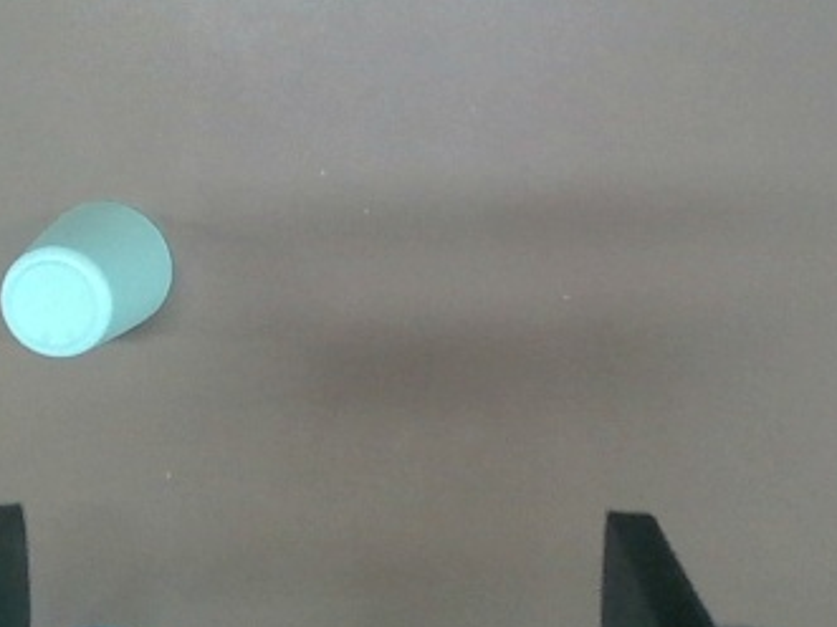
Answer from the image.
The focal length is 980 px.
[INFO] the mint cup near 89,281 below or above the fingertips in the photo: Above.
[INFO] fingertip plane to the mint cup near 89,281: 0.31 m.
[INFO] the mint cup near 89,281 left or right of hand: Left.
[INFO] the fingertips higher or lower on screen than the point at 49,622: Higher.
